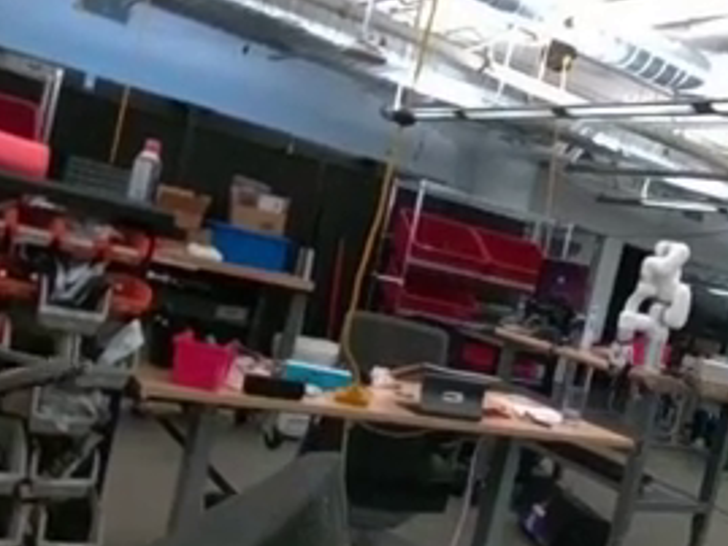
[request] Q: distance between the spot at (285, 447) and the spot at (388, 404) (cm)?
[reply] 212 cm
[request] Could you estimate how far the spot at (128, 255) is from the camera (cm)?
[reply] 227 cm
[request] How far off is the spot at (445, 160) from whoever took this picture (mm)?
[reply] 5436 mm
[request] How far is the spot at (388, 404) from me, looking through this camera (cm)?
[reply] 265 cm
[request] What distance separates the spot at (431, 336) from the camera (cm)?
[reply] 325 cm
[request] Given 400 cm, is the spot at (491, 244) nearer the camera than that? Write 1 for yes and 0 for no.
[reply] 0
